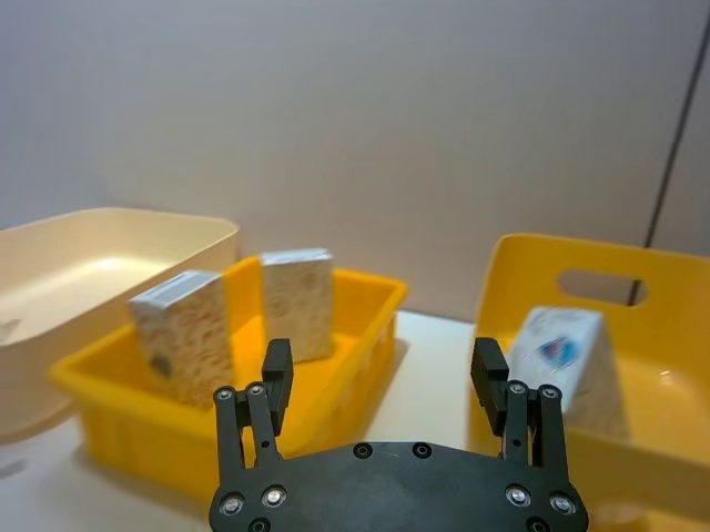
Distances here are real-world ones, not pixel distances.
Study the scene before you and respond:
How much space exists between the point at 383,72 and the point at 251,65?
6.07 inches

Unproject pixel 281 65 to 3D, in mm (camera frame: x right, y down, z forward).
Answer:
(-83, -219, 475)

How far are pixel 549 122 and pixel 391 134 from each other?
0.509 feet

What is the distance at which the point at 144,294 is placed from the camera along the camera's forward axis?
30.3 cm

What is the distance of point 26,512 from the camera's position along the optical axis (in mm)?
260

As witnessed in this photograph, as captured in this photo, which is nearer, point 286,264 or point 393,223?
point 286,264

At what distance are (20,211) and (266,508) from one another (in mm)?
817

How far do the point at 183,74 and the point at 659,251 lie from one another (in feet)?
1.79

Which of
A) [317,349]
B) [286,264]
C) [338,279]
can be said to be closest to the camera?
[286,264]

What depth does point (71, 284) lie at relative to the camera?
552 mm

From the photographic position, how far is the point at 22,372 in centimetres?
29.3

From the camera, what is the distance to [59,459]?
0.29 metres

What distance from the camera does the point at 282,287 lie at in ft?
1.23

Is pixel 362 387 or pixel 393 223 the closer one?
pixel 362 387

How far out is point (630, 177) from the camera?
1.321 ft

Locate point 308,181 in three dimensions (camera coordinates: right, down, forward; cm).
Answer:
(-5.6, -9.9, 51.2)

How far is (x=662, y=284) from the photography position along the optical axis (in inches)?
15.80

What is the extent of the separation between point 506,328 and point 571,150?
18.7 cm

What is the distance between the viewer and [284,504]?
0.357ft

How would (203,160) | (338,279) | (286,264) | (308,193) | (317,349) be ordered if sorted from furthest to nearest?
(203,160)
(308,193)
(338,279)
(317,349)
(286,264)

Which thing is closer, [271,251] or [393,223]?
[393,223]

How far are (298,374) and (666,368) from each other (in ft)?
1.14

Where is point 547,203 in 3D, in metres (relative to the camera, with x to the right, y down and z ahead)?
(0.191, -0.063, 0.434)
